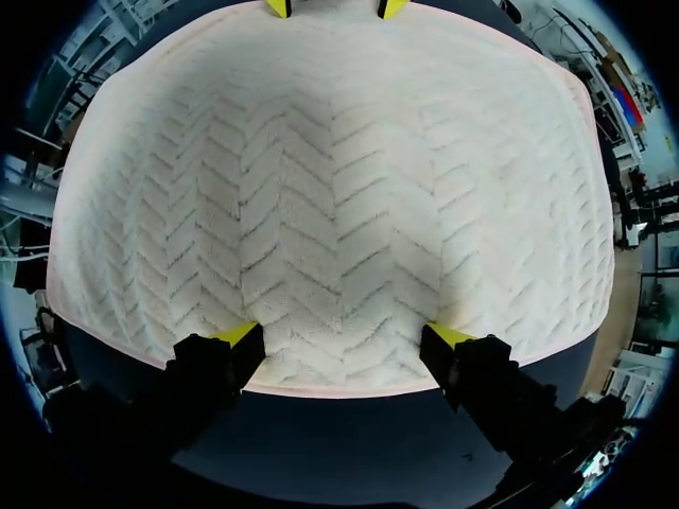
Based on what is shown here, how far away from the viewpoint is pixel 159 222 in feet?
0.34

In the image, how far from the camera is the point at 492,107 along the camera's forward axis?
0.11 meters

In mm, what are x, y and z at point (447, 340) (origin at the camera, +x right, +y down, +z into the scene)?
(40, 35, 76)

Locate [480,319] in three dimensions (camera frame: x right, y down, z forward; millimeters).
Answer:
(73, 36, 100)

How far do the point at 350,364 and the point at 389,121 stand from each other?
129 mm

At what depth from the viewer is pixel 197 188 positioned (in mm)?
104

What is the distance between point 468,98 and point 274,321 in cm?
18.5

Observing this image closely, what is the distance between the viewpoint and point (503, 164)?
0.351ft

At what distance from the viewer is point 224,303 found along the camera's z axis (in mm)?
100

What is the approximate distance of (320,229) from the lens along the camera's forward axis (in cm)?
10.3

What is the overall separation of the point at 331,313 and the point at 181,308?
86 mm

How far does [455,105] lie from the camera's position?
109 millimetres

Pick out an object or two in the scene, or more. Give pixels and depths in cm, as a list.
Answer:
- towel [340,180]: 10.5 cm

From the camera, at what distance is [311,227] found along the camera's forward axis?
0.10m

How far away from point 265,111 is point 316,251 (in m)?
0.09
